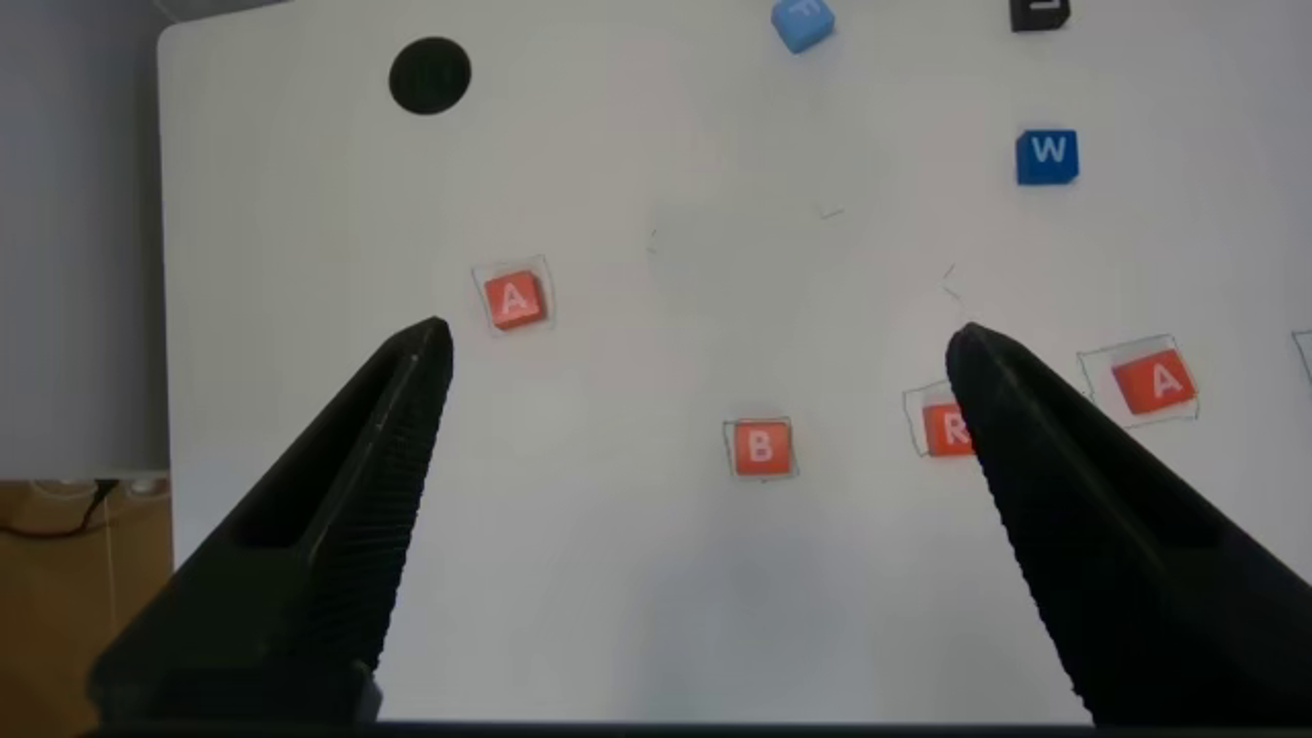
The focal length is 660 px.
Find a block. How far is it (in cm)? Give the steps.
Location: (1155, 380)
Edges: (1146, 356), (1162, 407)
Size in the image = √((1162 - 1146)² + (407 - 356)²) = 53 px
Physical size ≈ 3.0 cm
Depth = focal length × physical size / size in the image = 660 × 3.0 / 53 = 37.4 cm
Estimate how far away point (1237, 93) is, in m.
0.41
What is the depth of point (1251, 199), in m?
0.40
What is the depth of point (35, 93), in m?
0.42
